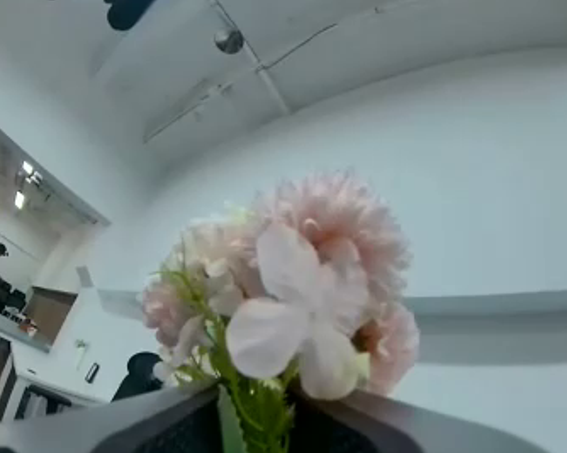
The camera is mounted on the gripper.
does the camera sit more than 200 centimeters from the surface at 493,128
No.
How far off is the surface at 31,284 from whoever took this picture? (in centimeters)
334.8 centimeters.
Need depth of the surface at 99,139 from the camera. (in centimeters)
219.6 centimeters.
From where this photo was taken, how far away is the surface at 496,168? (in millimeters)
795 millimeters.
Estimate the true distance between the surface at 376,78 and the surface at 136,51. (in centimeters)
204.0 centimeters.
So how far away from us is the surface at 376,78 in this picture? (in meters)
1.665 meters.
